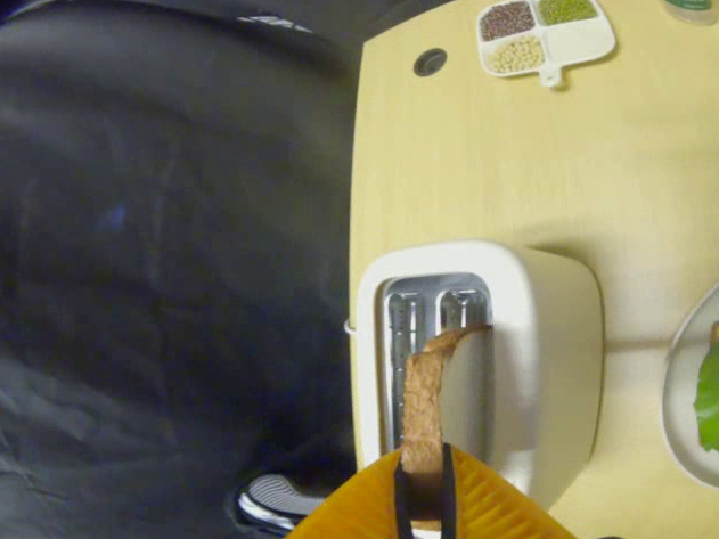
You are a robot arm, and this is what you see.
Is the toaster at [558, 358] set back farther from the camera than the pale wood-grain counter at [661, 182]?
no

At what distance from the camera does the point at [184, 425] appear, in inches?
From where the picture was taken, the point at [184, 425] is about 23.4 in away.

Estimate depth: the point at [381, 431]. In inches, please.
The camera sees the point at [381, 431] at a depth of 8.6 in.

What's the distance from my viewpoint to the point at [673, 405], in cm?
The point at [673, 405] lies at roughly 19.4 cm from the camera.

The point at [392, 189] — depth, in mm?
The camera is separated from the point at [392, 189] by 479 mm.

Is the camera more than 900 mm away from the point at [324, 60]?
no

